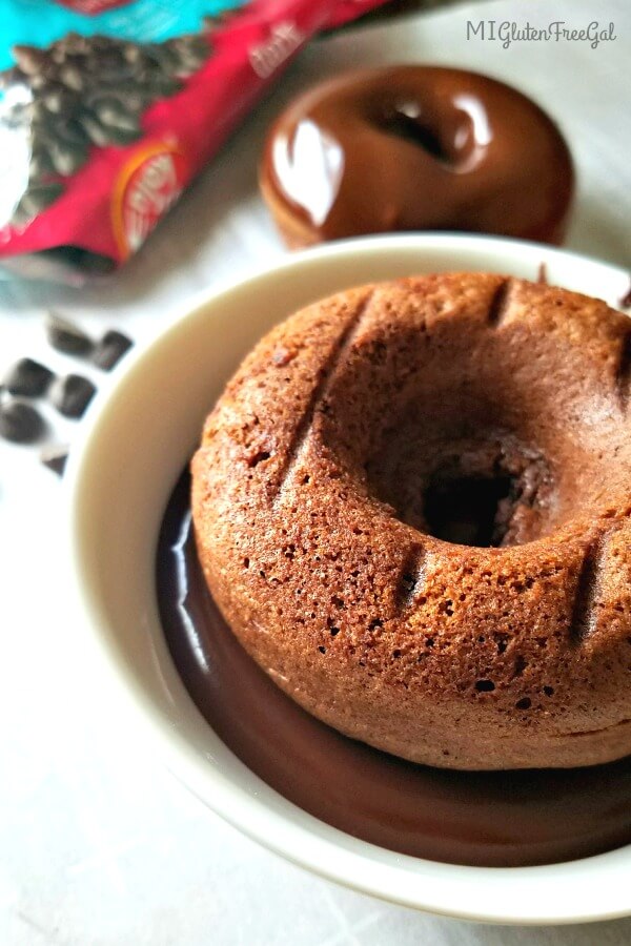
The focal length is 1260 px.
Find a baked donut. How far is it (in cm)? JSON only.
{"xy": [415, 159], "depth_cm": 31.9}
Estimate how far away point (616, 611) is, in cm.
22.5
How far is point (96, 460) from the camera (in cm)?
26.5
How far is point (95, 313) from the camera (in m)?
0.344
